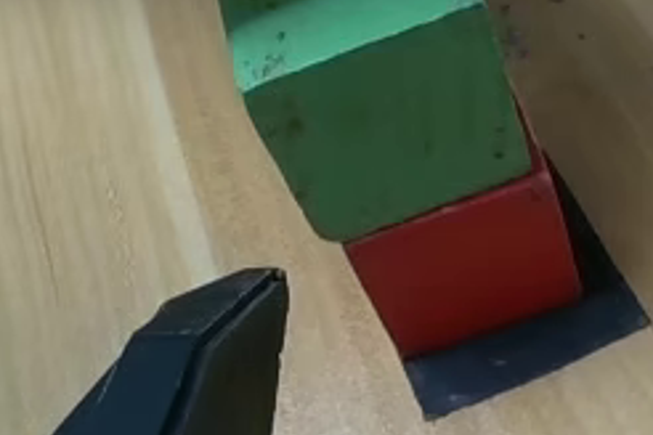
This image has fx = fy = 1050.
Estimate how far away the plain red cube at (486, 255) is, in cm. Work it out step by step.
Physical size ≈ 4.0 cm
Endpoints: (378, 314), (562, 214)
Size in pixels = √((562 − 378)² + (314 − 214)²) = 209 px
Distance = focal length × physical size / size in pixels = 1050 × 4.0 / 209 = 20.1 cm
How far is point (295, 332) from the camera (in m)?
0.23
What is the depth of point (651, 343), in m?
0.20
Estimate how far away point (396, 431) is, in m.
0.21
